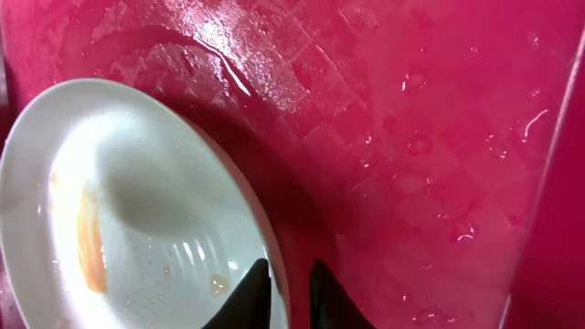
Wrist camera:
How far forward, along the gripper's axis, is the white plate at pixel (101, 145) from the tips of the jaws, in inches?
about 2.4 in

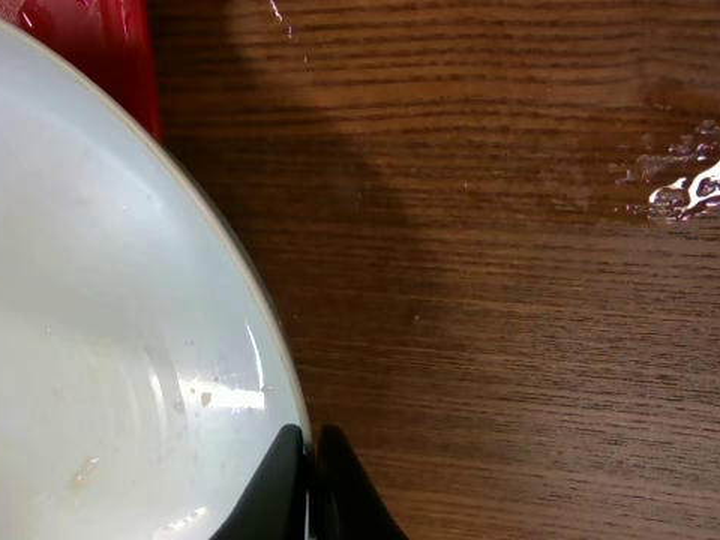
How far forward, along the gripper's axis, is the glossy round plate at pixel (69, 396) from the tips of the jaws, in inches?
about 0.9 in

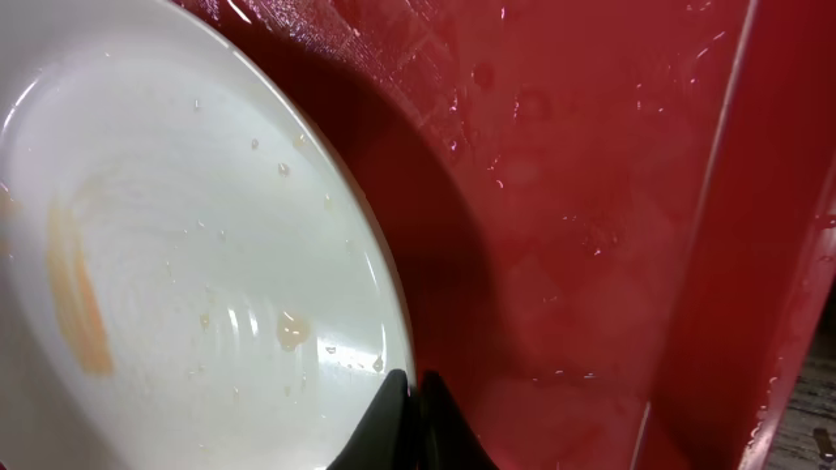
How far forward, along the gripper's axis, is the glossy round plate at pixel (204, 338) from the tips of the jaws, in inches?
about 1.1 in

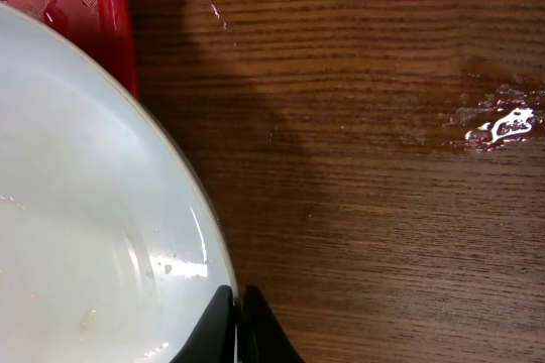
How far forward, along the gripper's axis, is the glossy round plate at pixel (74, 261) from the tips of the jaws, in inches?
about 0.9 in

